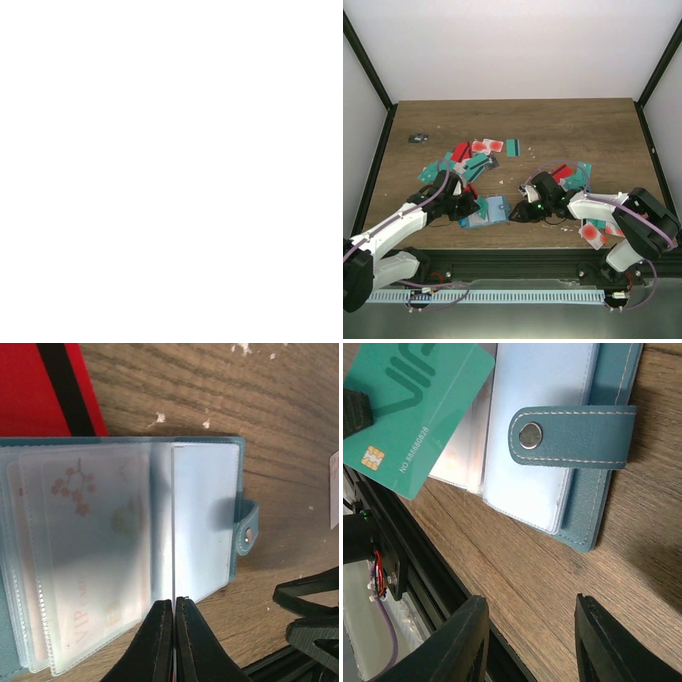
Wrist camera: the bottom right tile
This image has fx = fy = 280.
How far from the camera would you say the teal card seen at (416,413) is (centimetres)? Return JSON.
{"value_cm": 13.7}
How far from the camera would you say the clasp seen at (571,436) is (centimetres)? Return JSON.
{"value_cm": 9.5}
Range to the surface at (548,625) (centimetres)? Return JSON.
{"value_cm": 15.1}
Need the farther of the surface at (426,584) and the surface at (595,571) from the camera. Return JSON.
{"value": "surface at (426,584)"}
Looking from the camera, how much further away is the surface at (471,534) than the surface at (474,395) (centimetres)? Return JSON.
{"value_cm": 6.7}
